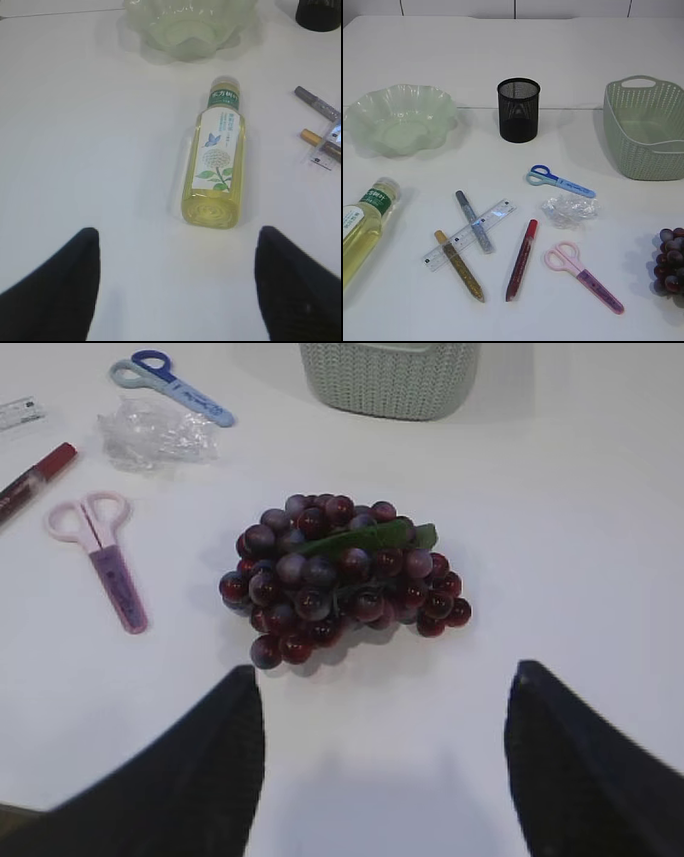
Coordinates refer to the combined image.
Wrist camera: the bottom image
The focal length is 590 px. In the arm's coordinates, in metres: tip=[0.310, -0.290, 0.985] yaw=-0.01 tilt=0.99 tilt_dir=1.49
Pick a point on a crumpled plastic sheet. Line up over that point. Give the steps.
Crumpled plastic sheet: at (157, 433)
Where the gripper would land: (332, 834)
Offset right in the picture ≈ -0.146 m
Offset up in the picture ≈ 0.294 m
Picture right, in the arm's axes = (cos(yaw), sin(yaw)) = (cos(-0.01), sin(-0.01)) = (1.000, -0.010)
Picture up, in the arm's axes = (-sin(yaw), cos(yaw)) = (0.010, 1.000)
Move = offset right × picture right + offset up × picture up = -0.146 × (1.000, -0.010) + 0.294 × (0.010, 1.000) = (-0.143, 0.295) m
Goal = tip + move = (0.310, -0.290) + (-0.143, 0.295) = (0.167, 0.005) m
Distance to move = √((-0.143)² + 0.295²) = 0.328 m
Lined up already (within 0.02 m)? 0.328 ≥ 0.02, so no
